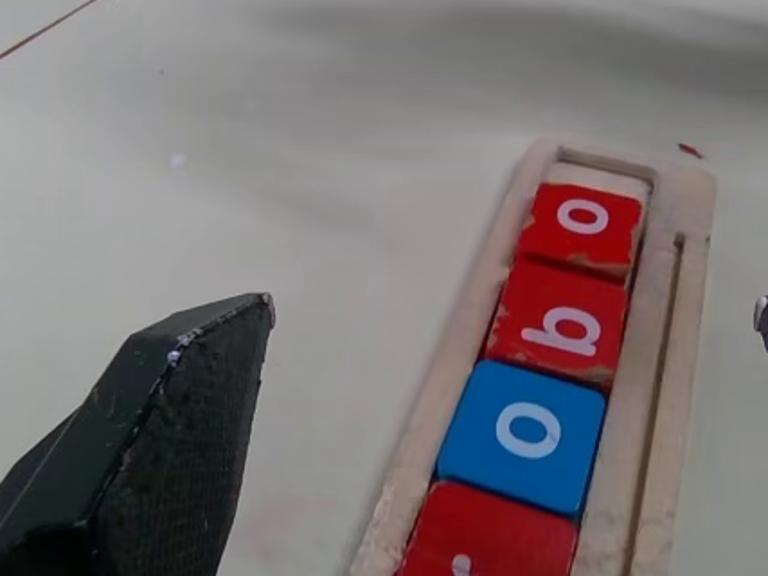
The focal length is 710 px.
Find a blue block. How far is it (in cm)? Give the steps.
Pixel: (520, 441)
Opposite edges: (456, 416), (594, 457)
Span in pixels = √((594 − 456)² + (457 − 416)²) = 144 px
Actual span ≈ 3.1 cm
Distance from the camera = focal length × actual span / span in pixels = 710 × 3.1 / 144 = 15.3 cm
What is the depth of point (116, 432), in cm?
6.5
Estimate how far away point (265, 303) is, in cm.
10.4
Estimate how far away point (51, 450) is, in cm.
6.4
